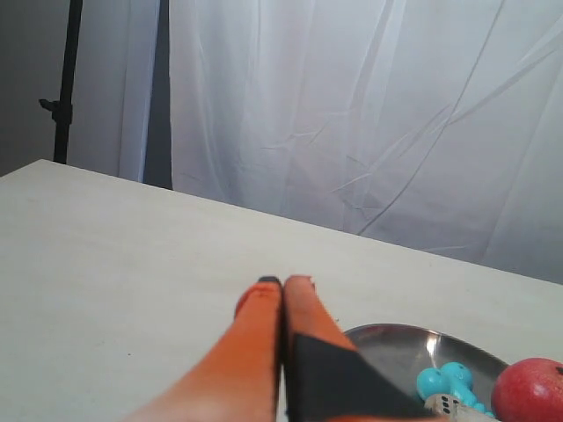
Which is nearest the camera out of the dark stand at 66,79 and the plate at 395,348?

the plate

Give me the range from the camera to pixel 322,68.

about 30.7 in

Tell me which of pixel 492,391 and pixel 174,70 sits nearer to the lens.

pixel 492,391

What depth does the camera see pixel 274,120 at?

about 32.5 in

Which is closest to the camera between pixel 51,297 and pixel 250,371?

pixel 250,371

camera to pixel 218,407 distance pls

about 2.4 in

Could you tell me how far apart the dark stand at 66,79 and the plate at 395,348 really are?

about 27.8 in

